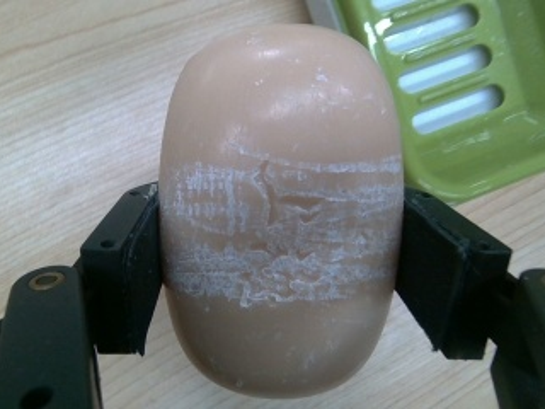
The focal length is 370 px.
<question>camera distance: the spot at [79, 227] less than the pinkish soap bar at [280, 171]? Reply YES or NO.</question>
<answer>NO</answer>
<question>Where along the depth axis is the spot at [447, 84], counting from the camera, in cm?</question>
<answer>15.8 cm</answer>
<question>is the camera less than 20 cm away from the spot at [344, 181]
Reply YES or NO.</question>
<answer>YES</answer>
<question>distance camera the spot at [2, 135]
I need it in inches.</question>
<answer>5.3 in</answer>
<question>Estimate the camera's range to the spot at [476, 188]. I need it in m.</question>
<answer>0.132 m</answer>
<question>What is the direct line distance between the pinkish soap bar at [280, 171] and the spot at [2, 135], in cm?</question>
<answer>13.0 cm</answer>
